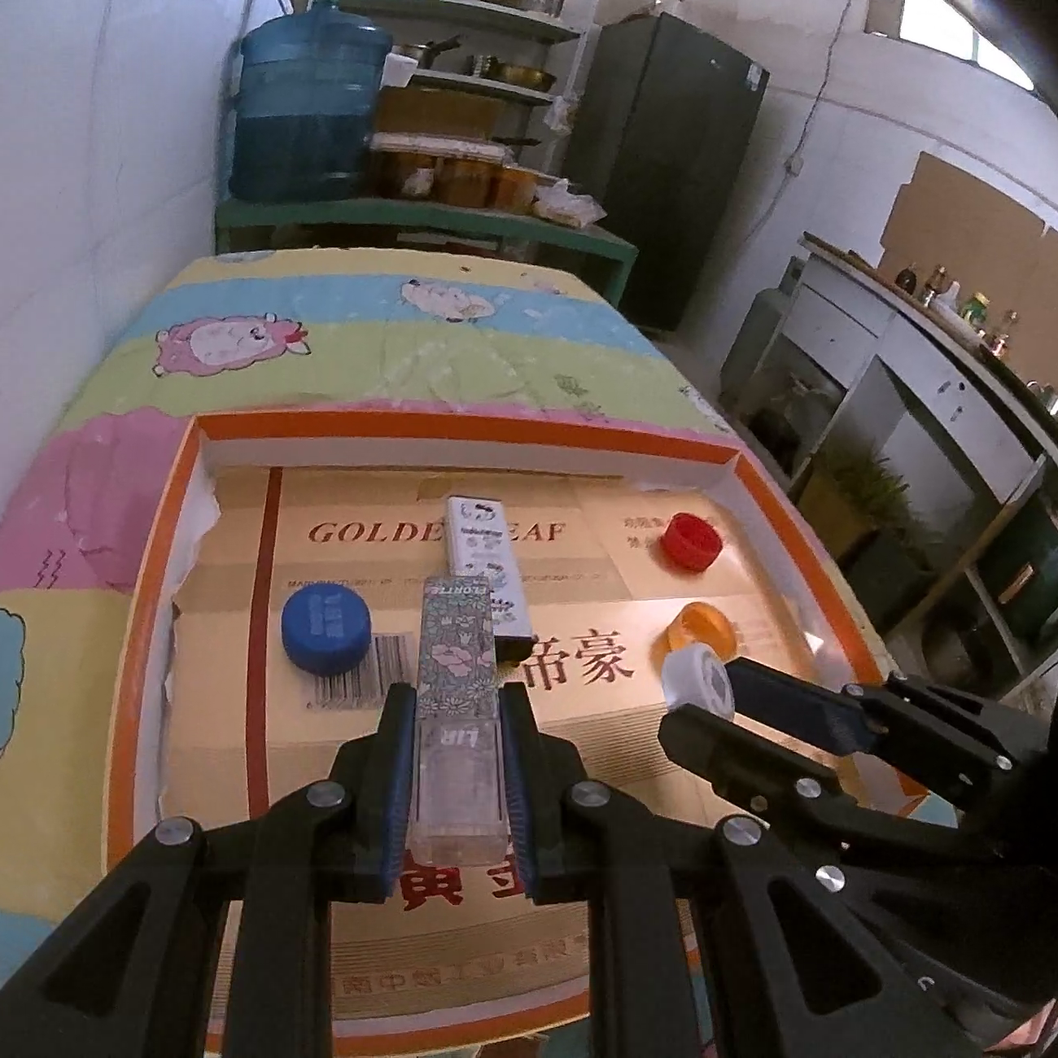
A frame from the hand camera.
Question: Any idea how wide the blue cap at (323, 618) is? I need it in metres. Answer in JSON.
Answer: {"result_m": 0.028}

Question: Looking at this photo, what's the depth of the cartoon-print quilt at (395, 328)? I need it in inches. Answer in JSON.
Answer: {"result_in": 13.7}

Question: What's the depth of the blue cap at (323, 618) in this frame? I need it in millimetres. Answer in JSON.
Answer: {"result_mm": 153}

